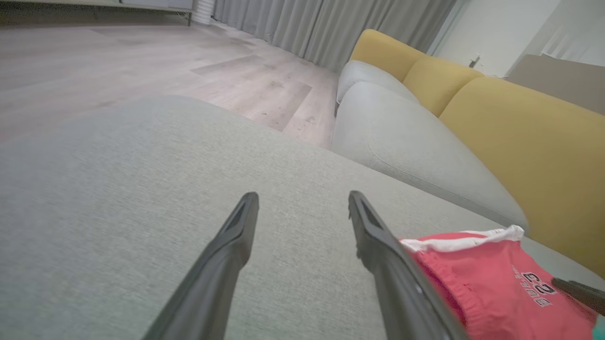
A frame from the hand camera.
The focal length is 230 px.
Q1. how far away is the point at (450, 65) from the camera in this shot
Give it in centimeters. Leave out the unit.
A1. 164.5

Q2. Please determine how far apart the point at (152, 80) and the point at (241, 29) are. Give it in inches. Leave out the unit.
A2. 105.7

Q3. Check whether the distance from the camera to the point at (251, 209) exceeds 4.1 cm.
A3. yes

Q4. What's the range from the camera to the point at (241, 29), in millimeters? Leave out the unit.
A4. 3291

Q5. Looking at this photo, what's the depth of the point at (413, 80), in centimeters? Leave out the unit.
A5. 217.8

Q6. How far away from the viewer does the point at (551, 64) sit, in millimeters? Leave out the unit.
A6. 1167

